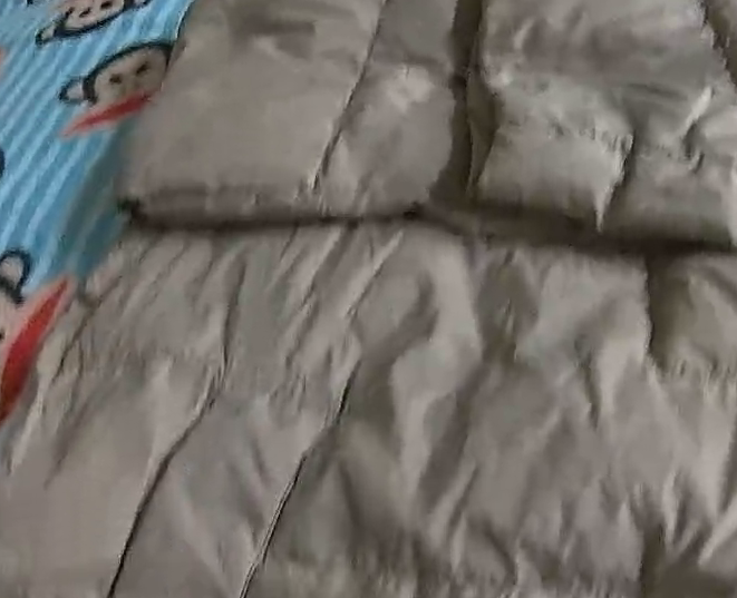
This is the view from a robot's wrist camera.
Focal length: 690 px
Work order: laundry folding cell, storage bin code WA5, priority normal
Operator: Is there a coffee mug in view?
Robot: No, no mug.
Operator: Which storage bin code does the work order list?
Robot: The storage bin code is WA5.
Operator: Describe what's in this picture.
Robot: A shiny grayish-beige quilted garment, partly folded over, lies on blue striped fabric printed with cartoon monkey faces.
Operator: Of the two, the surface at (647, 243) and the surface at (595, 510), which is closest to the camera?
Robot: The surface at (595, 510) is in front.
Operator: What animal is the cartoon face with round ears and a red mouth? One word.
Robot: Monkey
